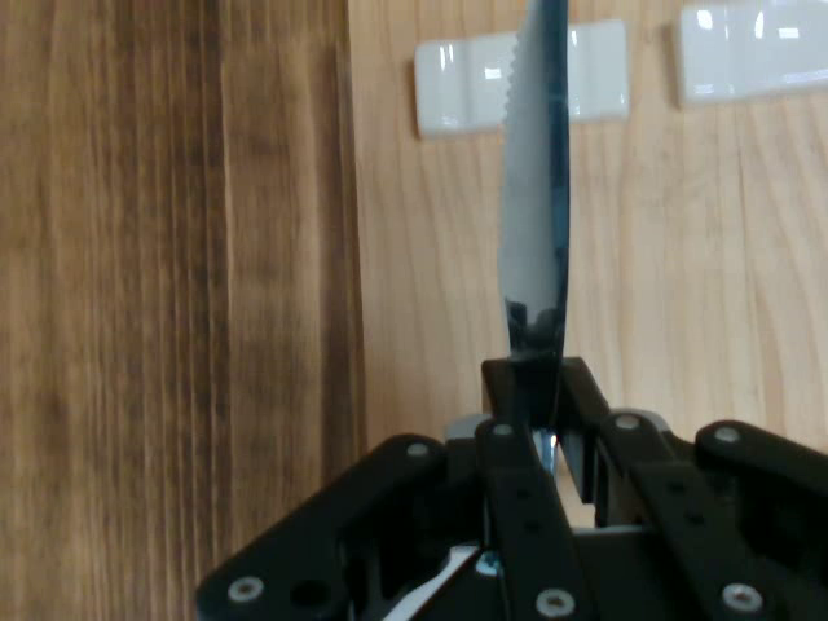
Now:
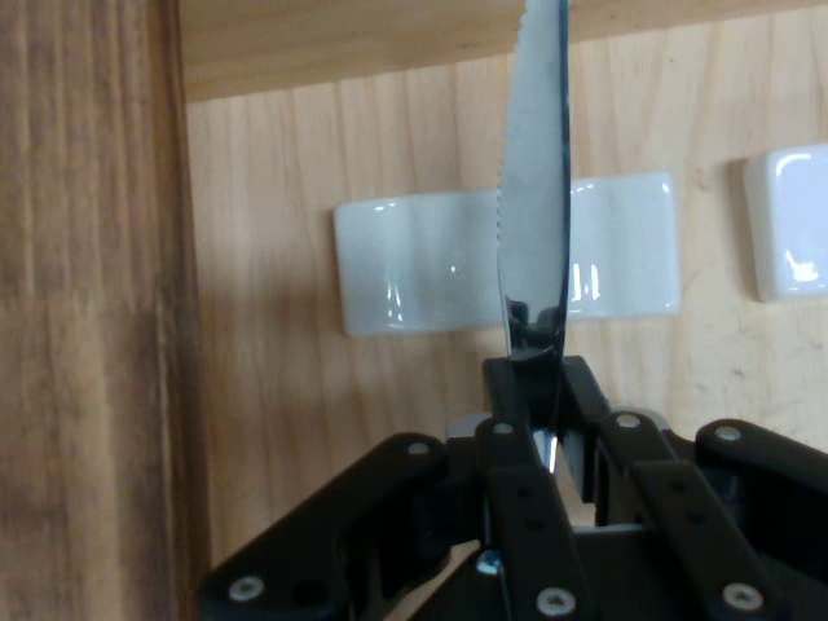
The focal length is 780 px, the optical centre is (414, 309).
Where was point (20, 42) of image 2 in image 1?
out of view
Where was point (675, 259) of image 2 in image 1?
[627, 79]
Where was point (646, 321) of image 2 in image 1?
[608, 124]
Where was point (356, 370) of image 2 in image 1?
[422, 159]
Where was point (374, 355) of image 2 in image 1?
[434, 149]
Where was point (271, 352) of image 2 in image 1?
[366, 149]
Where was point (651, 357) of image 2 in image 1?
[611, 146]
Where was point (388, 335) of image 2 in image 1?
[446, 135]
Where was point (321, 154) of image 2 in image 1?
[404, 23]
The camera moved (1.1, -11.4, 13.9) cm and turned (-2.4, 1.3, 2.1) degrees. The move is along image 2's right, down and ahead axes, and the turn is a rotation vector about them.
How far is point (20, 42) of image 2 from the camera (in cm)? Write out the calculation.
Match in image 1: out of view, so can't triangulate
Estimated depth ~ 17.0 cm
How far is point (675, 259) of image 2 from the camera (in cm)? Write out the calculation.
Match in image 1: (627, 79)
Lens distortion: small
With the camera's turn undone = (627, 79) rotated by (2.4, -1.3, -2.1) degrees = (602, 37)
Shift in y = 37 - 259 = -222 px
Pixels from centre = 37 - 309 = -272 px
Depth = (focal length * move down - pixels from centre * move ahead) / shift = (780 * (-11.4) - (-272) * 13.9) / (-222) = (-8892 - (-3780.8)) / (-222) = -5111.2 / (-222) = 23.0 cm
